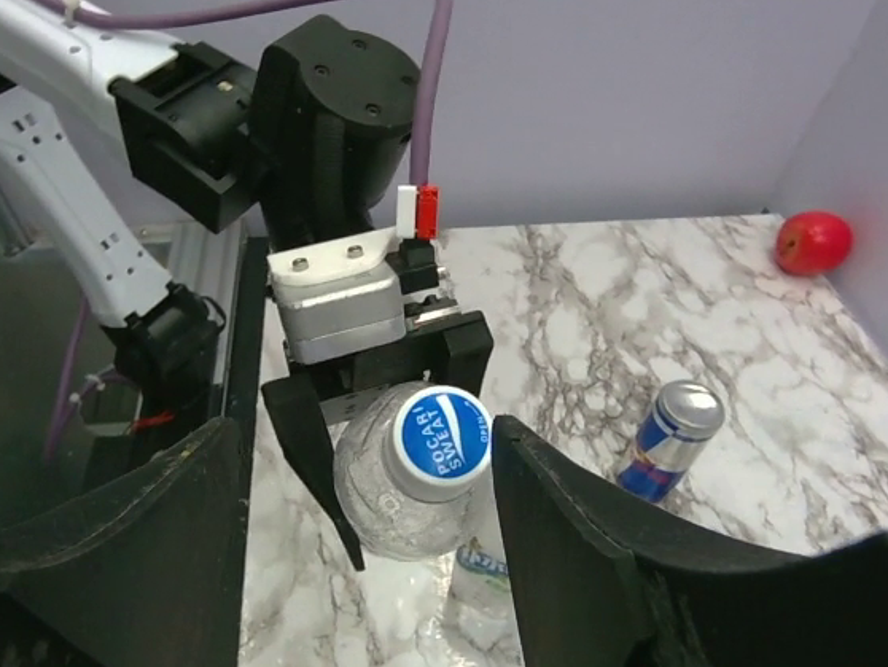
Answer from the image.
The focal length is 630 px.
**Would you say the white bottle cap is left or right of the gripper?
A. left
B. right**
B

**Still short of the white bottle cap after the jaws advance 2 cm straight ahead?
A. No
B. Yes**
A

